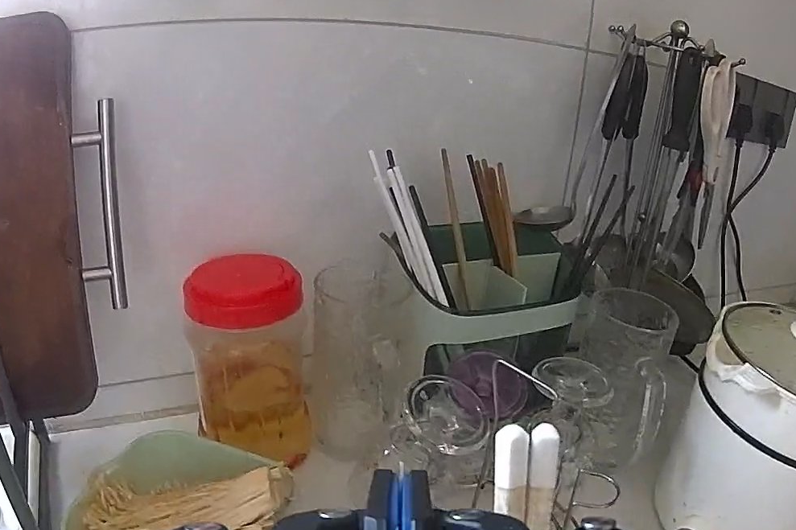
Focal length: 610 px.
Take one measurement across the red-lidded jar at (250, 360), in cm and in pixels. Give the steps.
Actual size ~ 8.2 cm
Edges: (194, 364), (302, 358)
Size in the image = sqrt((302 - 194)**2 + (364 - 358)**2) = 108 px
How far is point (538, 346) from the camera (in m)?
0.514
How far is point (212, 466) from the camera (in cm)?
42.4
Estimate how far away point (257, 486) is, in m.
0.354
